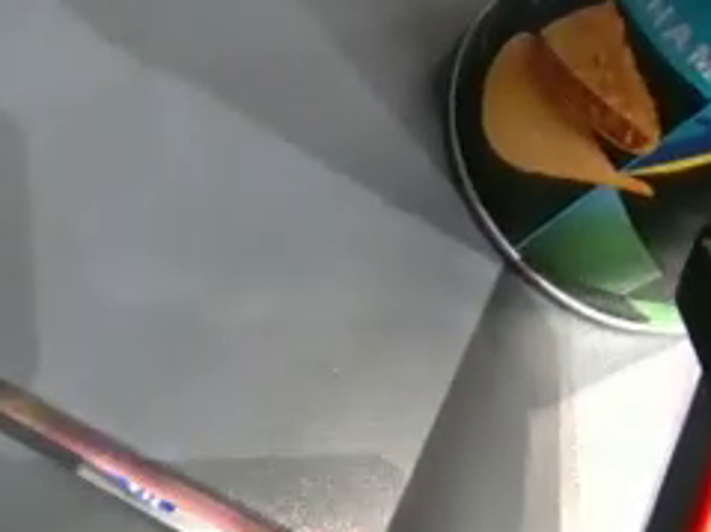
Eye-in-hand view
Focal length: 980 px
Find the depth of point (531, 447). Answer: about 14.9cm
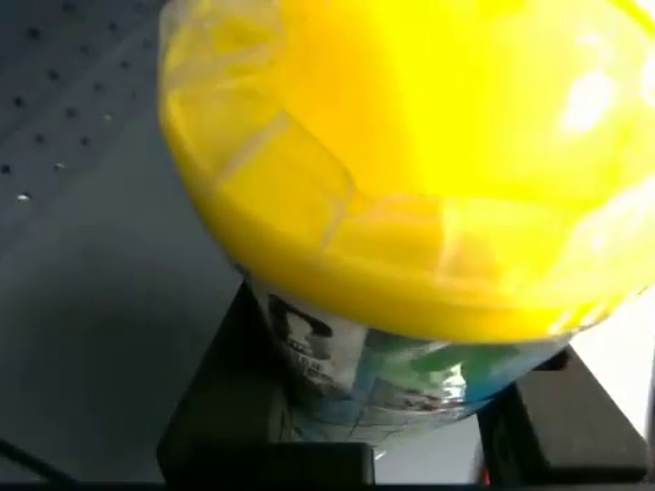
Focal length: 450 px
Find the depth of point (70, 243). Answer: about 26.8cm
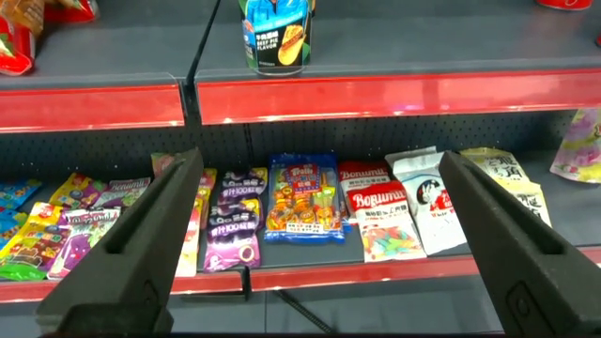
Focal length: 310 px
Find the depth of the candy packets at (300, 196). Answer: about 67.5cm
